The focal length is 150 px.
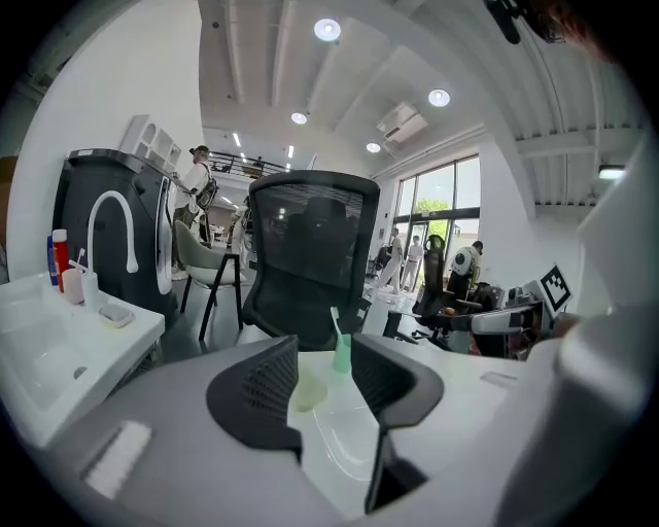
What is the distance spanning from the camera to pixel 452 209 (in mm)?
3775

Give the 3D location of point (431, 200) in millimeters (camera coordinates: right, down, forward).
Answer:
(3679, -2107, 4582)

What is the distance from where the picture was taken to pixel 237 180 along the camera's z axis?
480.7 centimetres

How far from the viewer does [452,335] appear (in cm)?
133.4

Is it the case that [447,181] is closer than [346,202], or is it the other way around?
[346,202]

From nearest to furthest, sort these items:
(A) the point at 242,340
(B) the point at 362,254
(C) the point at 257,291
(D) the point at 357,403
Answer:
(D) the point at 357,403 → (B) the point at 362,254 → (C) the point at 257,291 → (A) the point at 242,340

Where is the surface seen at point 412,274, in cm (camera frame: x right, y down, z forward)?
(287.3, 45.2, 476.2)

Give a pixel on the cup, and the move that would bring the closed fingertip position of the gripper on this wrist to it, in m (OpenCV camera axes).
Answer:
[342, 354], offset (0.034, 0.189, 0.253)

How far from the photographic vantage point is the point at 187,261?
2.595 feet

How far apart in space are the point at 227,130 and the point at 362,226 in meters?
7.207

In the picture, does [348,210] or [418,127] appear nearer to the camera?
[348,210]

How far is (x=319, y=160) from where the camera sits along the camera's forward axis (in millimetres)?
5565

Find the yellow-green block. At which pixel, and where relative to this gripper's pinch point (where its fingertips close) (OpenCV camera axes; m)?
(306,393), offset (-0.051, 0.237, 0.166)

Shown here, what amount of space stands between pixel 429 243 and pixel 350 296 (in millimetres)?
1302

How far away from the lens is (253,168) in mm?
5075

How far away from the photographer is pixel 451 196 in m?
3.868

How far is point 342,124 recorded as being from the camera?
15.664 ft

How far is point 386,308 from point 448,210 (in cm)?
380.5

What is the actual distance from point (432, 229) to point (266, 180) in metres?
5.560
